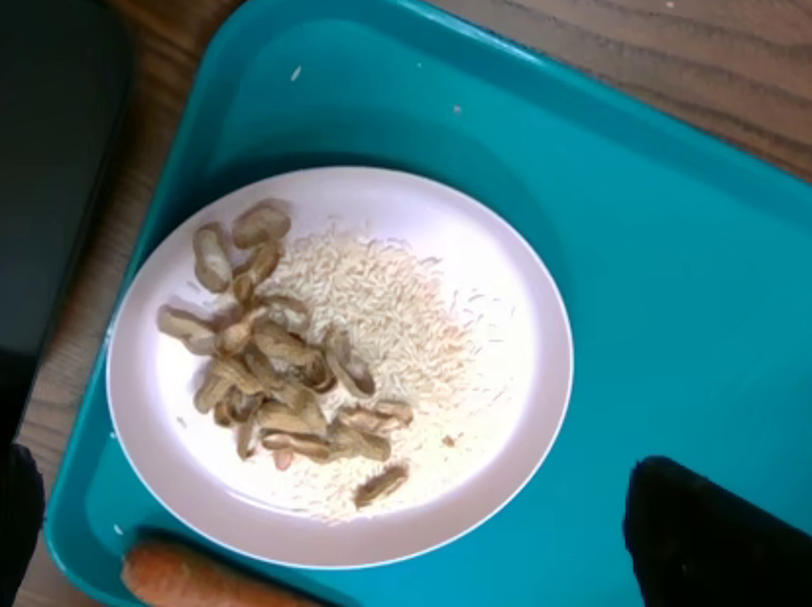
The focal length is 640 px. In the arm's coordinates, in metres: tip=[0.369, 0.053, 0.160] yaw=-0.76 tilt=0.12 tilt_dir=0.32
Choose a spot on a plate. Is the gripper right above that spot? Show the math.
Plate: pixel (388, 205)
Where the gripper would land: (312, 200)
Error right in the image ~ 0.029 m
Error up in the image ~ -0.001 m
Image right, in the arm's axes = (cos(yaw), sin(yaw)) = (cos(-0.76), sin(-0.76)) = (0.725, -0.689)
Image up, in the arm's axes = (-sin(yaw), cos(yaw)) = (0.689, 0.725)
Move = error right * image right + error up * image up = 0.029 * (0.725, -0.689) + (-0.001) * (0.689, 0.725) = (0.020, -0.021) m
New position = tip + move = (0.369, 0.053) + (0.020, -0.021) = (0.389, 0.032) m
Distance to move = sqrt(0.020**2 + (-0.021)**2) = 0.029 m
Lined up (within 0.02 m)? 0.029 >= 0.02, so no
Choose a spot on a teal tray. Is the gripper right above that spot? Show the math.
Teal tray: pixel (763, 305)
Where the gripper would land: (312, 200)
Error right in the image ~ 0.195 m
Error up in the image ~ -0.049 m
Image right, in the arm's axes = (cos(yaw), sin(yaw)) = (cos(-0.76), sin(-0.76)) = (0.725, -0.689)
Image up, in the arm's axes = (-sin(yaw), cos(yaw)) = (0.689, 0.725)
Move = error right * image right + error up * image up = 0.195 * (0.725, -0.689) + (-0.049) * (0.689, 0.725) = (0.108, -0.170) m
New position = tip + move = (0.369, 0.053) + (0.108, -0.170) = (0.477, -0.117) m
Distance to move = sqrt(0.108**2 + (-0.170)**2) = 0.201 m
Lined up (within 0.02 m)? 0.201 >= 0.02, so no
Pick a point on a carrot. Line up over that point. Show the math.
Carrot: pixel (174, 576)
Where the gripper would land: (312, 200)
Error right in the image ~ -0.065 m
Error up in the image ~ -0.176 m
Image right, in the arm's axes = (cos(yaw), sin(yaw)) = (cos(-0.76), sin(-0.76)) = (0.725, -0.689)
Image up, in the arm's axes = (-sin(yaw), cos(yaw)) = (0.689, 0.725)
Move = error right * image right + error up * image up = -0.065 * (0.725, -0.689) + (-0.176) * (0.689, 0.725) = (-0.168, -0.083) m
New position = tip + move = (0.369, 0.053) + (-0.168, -0.083) = (0.201, -0.030) m
Distance to move = sqrt((-0.168)**2 + (-0.083)**2) = 0.187 m
Lined up before moving (within 0.02 m)? 0.187 >= 0.02, so no
